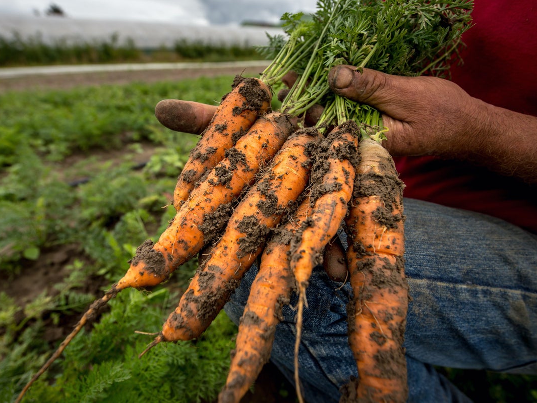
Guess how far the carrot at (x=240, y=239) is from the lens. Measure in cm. The carrot at (x=240, y=239) sits about 23.9 cm away.
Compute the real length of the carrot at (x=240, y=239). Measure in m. It comes to about 0.200 m.
